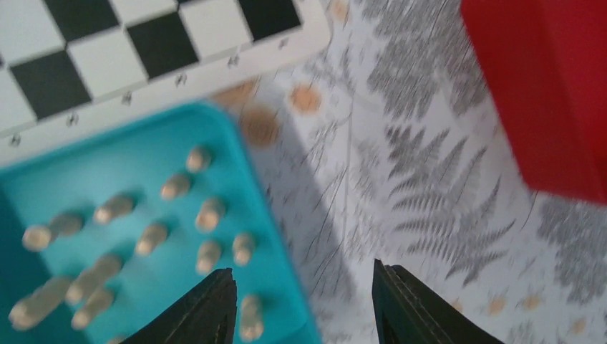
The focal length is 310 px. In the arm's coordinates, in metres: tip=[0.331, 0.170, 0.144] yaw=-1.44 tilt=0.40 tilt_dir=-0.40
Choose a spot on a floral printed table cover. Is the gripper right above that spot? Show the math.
Floral printed table cover: pixel (374, 132)
Spot straight below the gripper: (275, 202)
Offset right in the picture ≈ 0.075 m
Offset up in the picture ≈ 0.050 m
Picture right, in the arm's axes = (cos(yaw), sin(yaw)) = (cos(-1.44), sin(-1.44)) = (0.130, -0.991)
Picture up, in the arm's axes = (-sin(yaw), cos(yaw)) = (0.991, 0.130)
Move = offset right × picture right + offset up × picture up = 0.075 × (0.130, -0.991) + 0.050 × (0.991, 0.130) = (0.059, -0.068) m
Goal = tip + move = (0.331, 0.170) + (0.059, -0.068) = (0.390, 0.102) m
Length of the move = √(0.059² + (-0.068)²) = 0.090 m
Lined up (within 0.02 m)? 0.090 ≥ 0.02, so no
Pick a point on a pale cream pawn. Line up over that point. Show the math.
Pale cream pawn: pixel (39, 304)
Spot straight below the gripper: (275, 202)
Offset right in the picture ≈ -0.145 m
Offset up in the picture ≈ -0.051 m
Picture right, in the arm's axes = (cos(yaw), sin(yaw)) = (cos(-1.44), sin(-1.44)) = (0.130, -0.991)
Picture up, in the arm's axes = (-sin(yaw), cos(yaw)) = (0.991, 0.130)
Move = offset right × picture right + offset up × picture up = -0.145 × (0.130, -0.991) + (-0.051) × (0.991, 0.130) = (-0.069, 0.137) m
Goal = tip + move = (0.331, 0.170) + (-0.069, 0.137) = (0.262, 0.307) m
Length of the move = √((-0.069)² + 0.137²) = 0.153 m
Lined up before the move (within 0.02 m)? 0.153 ≥ 0.02, so no
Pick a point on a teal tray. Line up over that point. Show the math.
Teal tray: pixel (123, 161)
Spot straight below the gripper: (275, 202)
Offset right in the picture ≈ -0.103 m
Offset up in the picture ≈ 0.032 m
Picture right, in the arm's axes = (cos(yaw), sin(yaw)) = (cos(-1.44), sin(-1.44)) = (0.130, -0.991)
Picture up, in the arm's axes = (-sin(yaw), cos(yaw)) = (0.991, 0.130)
Move = offset right × picture right + offset up × picture up = -0.103 × (0.130, -0.991) + 0.032 × (0.991, 0.130) = (0.018, 0.106) m
Goal = tip + move = (0.331, 0.170) + (0.018, 0.106) = (0.349, 0.276) m
Length of the move = √(0.018² + 0.106²) = 0.108 m
Lined up before the move (within 0.02 m)? 0.108 ≥ 0.02, so no
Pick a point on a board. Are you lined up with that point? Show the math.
Board: pixel (106, 60)
Spot straight below the gripper: (275, 202)
Offset right in the picture ≈ -0.108 m
Offset up in the picture ≈ 0.098 m
Picture right, in the arm's axes = (cos(yaw), sin(yaw)) = (cos(-1.44), sin(-1.44)) = (0.130, -0.991)
Picture up, in the arm's axes = (-sin(yaw), cos(yaw)) = (0.991, 0.130)
Move = offset right × picture right + offset up × picture up = -0.108 × (0.130, -0.991) + 0.098 × (0.991, 0.130) = (0.083, 0.120) m
Goal = tip + move = (0.331, 0.170) + (0.083, 0.120) = (0.414, 0.290) m
Length of the move = √(0.083² + 0.120²) = 0.146 m
Lined up (within 0.02 m)? 0.146 ≥ 0.02, so no
